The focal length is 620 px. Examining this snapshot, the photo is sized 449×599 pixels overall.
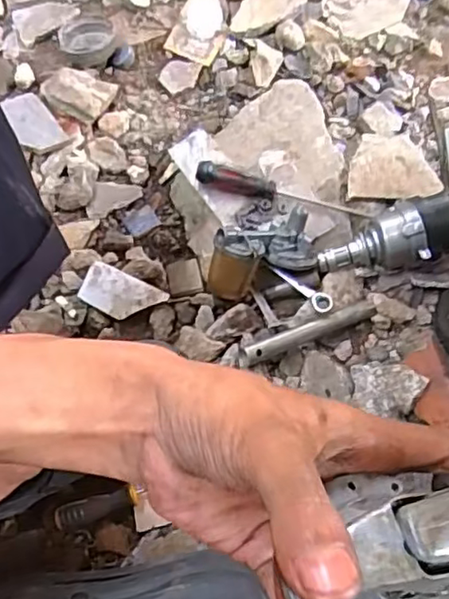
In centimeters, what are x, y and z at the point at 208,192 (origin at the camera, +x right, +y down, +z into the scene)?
(-1.9, -12.8, 78.2)

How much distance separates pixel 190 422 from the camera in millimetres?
215

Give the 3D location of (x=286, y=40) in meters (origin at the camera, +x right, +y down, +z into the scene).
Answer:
(0.087, -0.357, 0.906)

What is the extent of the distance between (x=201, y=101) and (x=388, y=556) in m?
0.78

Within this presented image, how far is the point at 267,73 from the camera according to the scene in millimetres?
892

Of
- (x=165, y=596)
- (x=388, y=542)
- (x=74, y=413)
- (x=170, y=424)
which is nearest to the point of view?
(x=388, y=542)

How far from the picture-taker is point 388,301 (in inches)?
29.31

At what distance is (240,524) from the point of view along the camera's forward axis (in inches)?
9.25

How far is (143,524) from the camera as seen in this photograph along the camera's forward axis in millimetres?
630

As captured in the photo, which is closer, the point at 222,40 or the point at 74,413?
the point at 74,413

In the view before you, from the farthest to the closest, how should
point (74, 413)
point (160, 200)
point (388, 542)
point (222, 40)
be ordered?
point (222, 40) > point (160, 200) > point (74, 413) > point (388, 542)

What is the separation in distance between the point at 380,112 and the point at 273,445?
2.466 ft

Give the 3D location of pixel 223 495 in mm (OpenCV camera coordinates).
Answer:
(0, 77, 235)

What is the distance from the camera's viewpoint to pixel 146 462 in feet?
0.79

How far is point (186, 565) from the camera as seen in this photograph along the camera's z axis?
54.7cm

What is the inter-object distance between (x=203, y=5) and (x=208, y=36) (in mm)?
53

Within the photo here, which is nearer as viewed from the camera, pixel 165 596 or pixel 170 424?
pixel 170 424

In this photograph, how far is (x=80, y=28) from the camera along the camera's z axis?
0.91 meters

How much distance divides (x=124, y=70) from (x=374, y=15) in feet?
1.21

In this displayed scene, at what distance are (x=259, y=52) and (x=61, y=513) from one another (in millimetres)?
662

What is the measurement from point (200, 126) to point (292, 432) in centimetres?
70.4

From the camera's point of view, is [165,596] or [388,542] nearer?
[388,542]

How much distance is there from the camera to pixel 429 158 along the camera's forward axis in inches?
33.59
